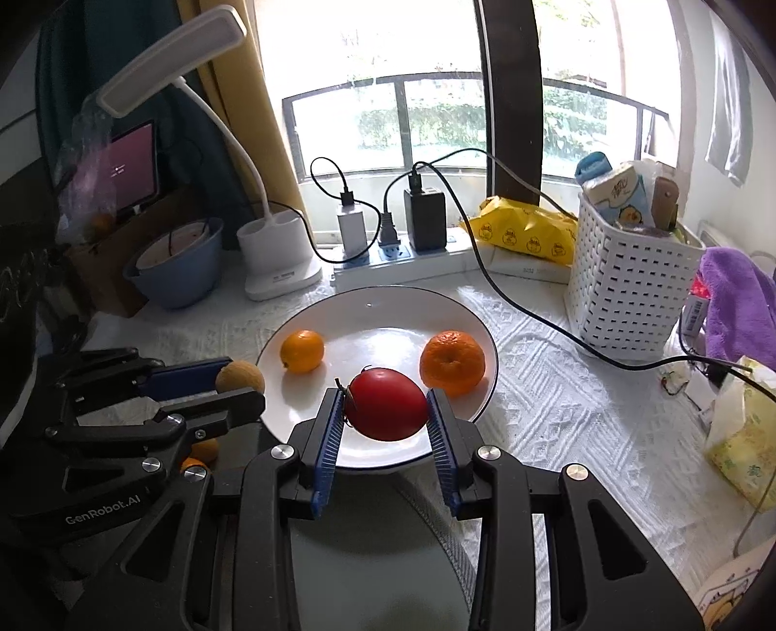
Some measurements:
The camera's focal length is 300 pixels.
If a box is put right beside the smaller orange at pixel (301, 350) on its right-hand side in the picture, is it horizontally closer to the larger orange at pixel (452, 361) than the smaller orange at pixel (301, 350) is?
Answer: yes
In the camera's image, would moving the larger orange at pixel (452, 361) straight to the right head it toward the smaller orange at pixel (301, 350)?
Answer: no
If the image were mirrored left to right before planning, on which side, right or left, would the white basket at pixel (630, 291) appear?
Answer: left
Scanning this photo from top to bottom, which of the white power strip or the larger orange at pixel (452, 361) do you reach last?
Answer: the larger orange
